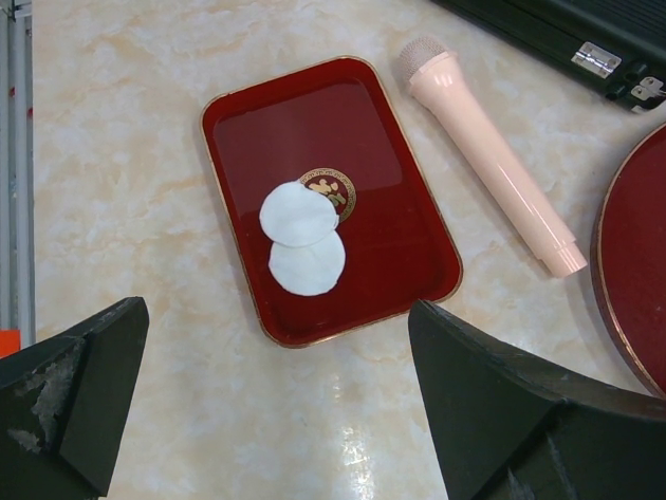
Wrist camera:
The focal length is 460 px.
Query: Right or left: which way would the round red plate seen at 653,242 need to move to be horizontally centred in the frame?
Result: left
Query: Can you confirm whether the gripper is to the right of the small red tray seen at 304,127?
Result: no
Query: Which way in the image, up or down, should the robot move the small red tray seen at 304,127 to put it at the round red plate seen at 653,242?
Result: down
